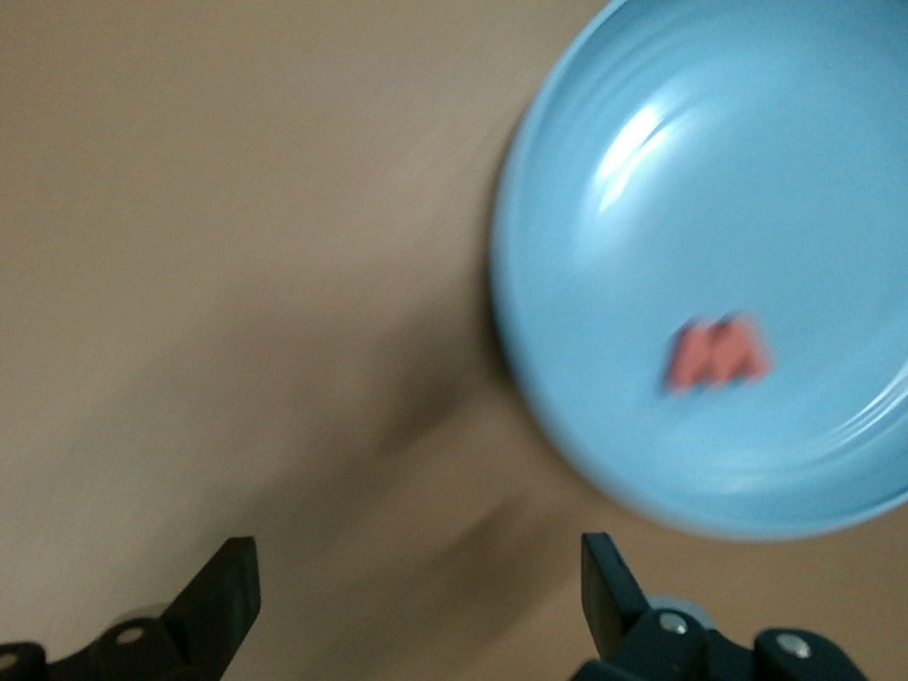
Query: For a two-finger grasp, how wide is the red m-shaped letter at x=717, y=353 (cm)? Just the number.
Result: 2
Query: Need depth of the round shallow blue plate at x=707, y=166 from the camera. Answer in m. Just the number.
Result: 0.19
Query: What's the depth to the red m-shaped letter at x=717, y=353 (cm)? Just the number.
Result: 20
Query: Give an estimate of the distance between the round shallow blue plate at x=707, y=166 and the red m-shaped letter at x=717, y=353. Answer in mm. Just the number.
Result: 67
